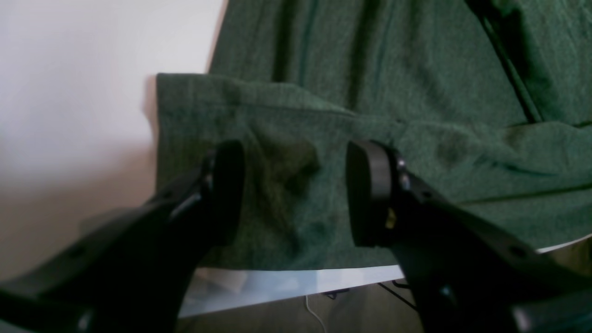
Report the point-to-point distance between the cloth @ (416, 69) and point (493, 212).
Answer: 4.0in
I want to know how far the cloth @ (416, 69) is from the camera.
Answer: 5.7in
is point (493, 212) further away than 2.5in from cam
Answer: yes
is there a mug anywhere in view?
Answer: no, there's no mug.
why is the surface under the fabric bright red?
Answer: it's not red, it's white.
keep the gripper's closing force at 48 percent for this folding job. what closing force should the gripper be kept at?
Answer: the closing force should be kept at 48 percent.
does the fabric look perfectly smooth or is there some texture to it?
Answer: it has a slightly mottled, heathered look with soft wrinkles.
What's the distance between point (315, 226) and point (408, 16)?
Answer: 5.0in
